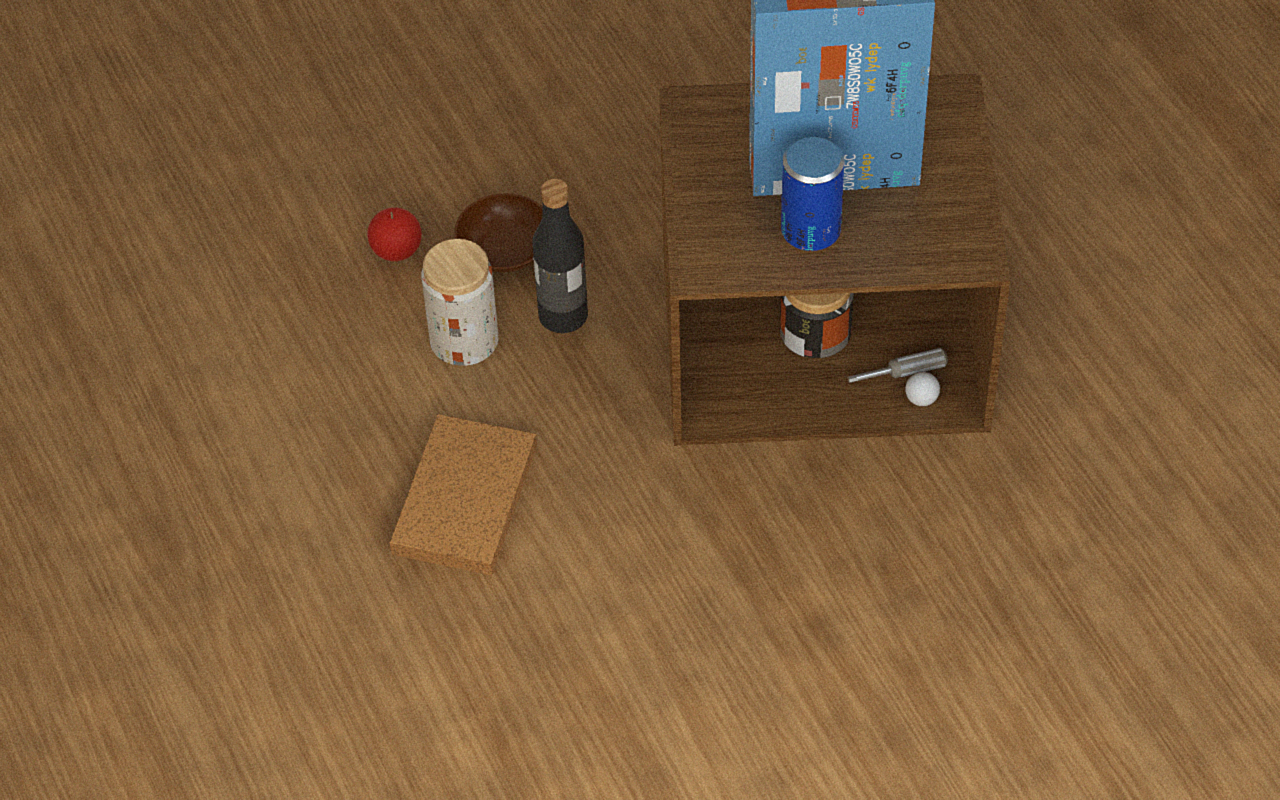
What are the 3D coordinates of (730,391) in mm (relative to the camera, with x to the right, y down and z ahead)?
(106, -10, 3434)

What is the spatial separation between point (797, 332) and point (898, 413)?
15.1 centimetres

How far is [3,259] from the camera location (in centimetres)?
359.0

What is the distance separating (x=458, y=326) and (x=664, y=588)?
0.402 m

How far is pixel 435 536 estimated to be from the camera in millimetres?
3301

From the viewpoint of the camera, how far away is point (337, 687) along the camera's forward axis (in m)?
3.217

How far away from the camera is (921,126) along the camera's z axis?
3179 millimetres

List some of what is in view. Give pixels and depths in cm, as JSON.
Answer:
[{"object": "bowl", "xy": [502, 229], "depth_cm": 359.5}, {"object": "screwdriver", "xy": [908, 365], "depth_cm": 342.3}]

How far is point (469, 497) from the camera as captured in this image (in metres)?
3.332

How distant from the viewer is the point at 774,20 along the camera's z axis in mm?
3031

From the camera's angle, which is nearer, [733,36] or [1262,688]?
[1262,688]

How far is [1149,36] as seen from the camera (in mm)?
3768

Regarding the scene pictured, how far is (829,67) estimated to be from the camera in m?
3.094

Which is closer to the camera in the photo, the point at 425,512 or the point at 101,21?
the point at 425,512

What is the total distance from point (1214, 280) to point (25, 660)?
1470 mm

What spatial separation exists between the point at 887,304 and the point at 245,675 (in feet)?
2.915

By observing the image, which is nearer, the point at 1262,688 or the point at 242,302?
the point at 1262,688

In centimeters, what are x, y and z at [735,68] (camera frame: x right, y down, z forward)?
(12.3, -42.6, 375.1)
